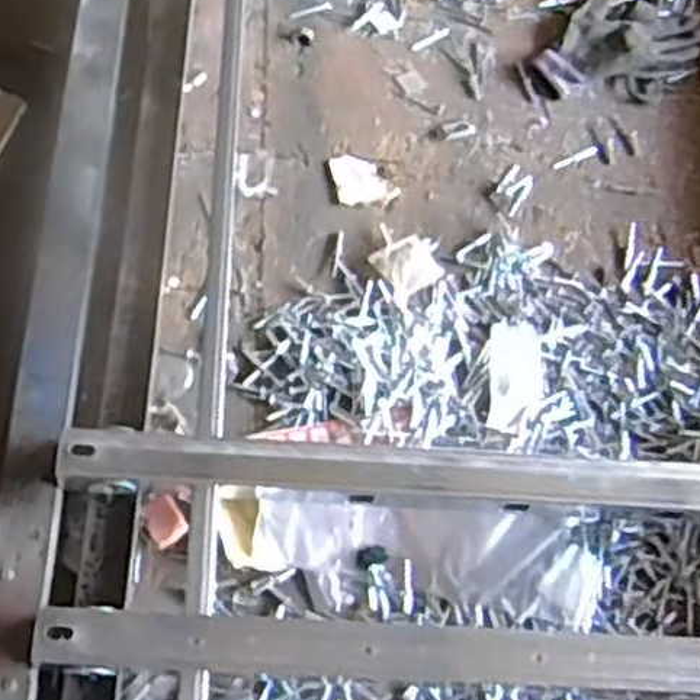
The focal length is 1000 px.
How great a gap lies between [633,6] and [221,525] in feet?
2.589

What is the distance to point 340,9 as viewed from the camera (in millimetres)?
1145

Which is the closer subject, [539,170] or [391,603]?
[391,603]

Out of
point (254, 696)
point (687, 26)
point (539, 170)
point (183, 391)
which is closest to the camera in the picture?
point (254, 696)

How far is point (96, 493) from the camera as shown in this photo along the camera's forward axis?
797 millimetres

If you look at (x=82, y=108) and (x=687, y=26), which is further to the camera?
(x=687, y=26)

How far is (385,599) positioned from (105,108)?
53.1cm

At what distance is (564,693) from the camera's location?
837mm

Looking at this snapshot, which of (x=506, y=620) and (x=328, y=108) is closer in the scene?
(x=506, y=620)

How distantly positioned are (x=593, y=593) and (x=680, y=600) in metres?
0.079

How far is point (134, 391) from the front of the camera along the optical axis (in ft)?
2.789

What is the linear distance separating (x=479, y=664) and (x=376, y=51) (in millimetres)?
680

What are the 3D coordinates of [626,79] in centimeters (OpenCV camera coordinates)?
(31.1, -30.6, 114.8)

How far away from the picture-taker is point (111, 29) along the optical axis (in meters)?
1.012

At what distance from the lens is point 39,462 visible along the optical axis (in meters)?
0.803

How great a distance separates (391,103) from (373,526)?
0.478 m

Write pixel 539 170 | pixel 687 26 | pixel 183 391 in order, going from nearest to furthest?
pixel 183 391, pixel 539 170, pixel 687 26

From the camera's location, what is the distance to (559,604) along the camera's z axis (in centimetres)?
86.1

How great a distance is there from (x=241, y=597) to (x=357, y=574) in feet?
0.330

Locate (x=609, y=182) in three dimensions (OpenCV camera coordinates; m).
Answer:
(0.272, -0.177, 1.074)

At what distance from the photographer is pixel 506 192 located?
41.34 inches

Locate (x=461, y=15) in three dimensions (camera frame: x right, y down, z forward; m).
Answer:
(0.129, -0.391, 1.168)

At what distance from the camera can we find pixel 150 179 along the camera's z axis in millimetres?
936
